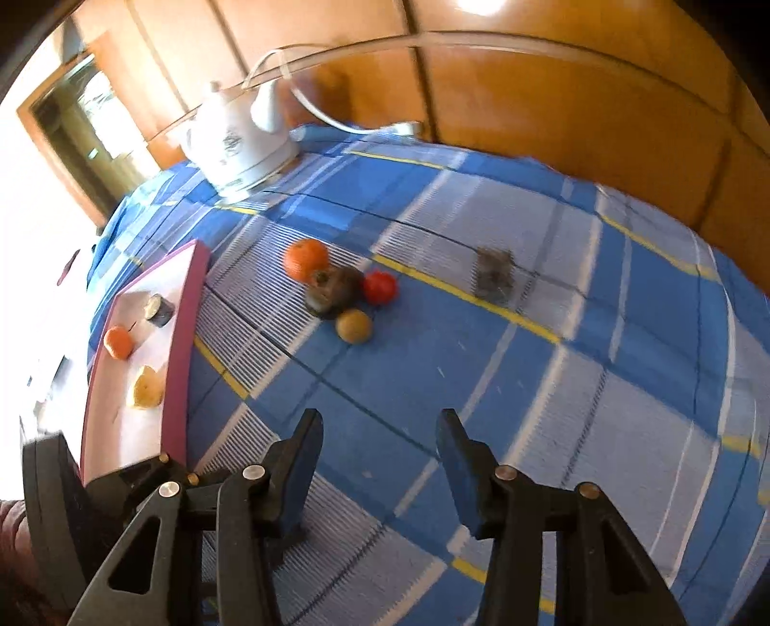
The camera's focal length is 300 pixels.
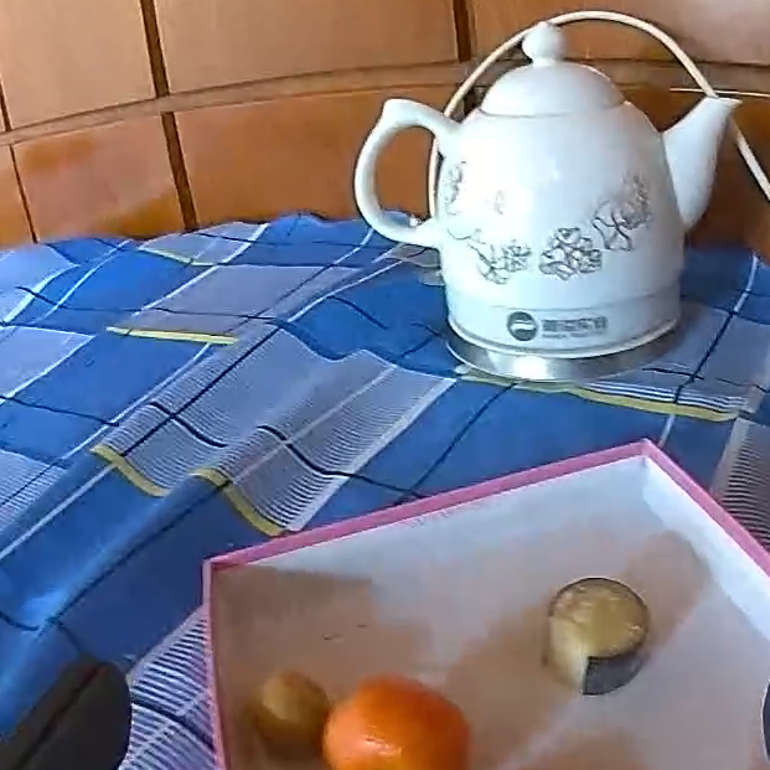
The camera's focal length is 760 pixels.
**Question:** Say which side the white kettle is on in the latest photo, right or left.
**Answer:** Right

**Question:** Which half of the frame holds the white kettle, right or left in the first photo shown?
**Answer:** Left

